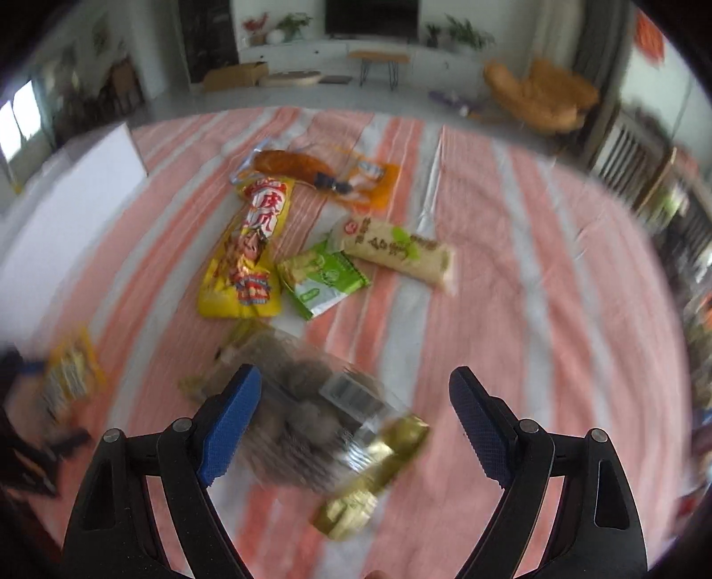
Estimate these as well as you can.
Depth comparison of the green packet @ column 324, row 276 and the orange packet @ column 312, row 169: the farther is the orange packet.
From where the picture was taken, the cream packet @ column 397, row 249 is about 8 inches away.
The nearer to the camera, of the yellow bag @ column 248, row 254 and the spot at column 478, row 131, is the yellow bag @ column 248, row 254.
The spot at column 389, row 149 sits 12 inches from the camera.
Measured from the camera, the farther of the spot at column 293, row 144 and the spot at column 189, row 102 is the spot at column 189, row 102.
